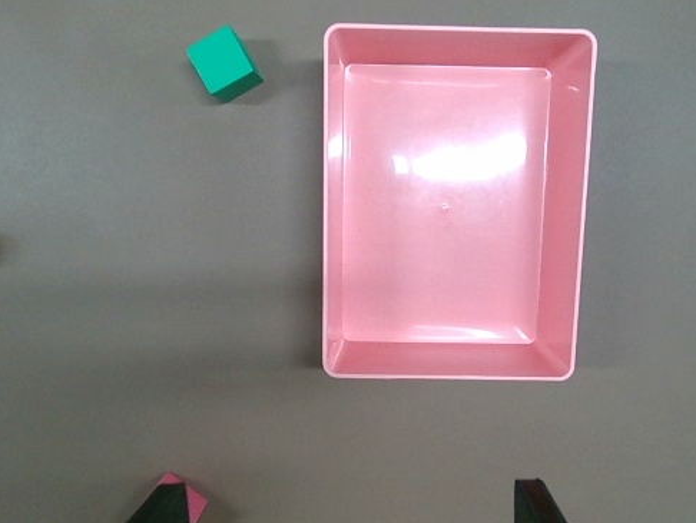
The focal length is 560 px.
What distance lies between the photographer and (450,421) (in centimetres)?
62.8

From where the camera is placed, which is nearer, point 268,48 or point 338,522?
point 268,48

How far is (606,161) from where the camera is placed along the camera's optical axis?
58.3 cm

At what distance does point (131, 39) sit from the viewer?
1.979 ft

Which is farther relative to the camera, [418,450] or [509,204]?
[418,450]

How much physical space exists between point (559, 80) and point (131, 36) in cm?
44.6

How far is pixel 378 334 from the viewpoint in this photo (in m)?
0.624

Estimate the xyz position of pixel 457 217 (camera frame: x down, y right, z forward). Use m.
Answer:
(-0.048, 0.120, 0.602)

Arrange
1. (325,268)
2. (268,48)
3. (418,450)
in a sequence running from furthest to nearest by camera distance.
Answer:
(418,450)
(268,48)
(325,268)

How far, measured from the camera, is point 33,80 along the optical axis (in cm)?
61.5

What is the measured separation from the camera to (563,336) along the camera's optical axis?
544 mm

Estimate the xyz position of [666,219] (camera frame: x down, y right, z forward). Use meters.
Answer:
(-0.046, 0.350, 0.585)

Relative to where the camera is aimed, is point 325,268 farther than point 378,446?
No

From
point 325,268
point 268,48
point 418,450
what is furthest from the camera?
point 418,450

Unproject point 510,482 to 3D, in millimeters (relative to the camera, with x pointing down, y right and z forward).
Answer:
(262, 193, 632)

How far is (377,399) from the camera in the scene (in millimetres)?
631

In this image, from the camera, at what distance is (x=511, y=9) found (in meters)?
0.572

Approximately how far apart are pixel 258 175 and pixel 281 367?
8.48 inches

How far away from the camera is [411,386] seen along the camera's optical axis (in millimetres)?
627

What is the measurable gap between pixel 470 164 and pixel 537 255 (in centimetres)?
12.6

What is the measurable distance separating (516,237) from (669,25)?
0.883 ft

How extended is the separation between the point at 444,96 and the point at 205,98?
253 millimetres

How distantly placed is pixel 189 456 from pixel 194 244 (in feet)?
0.820
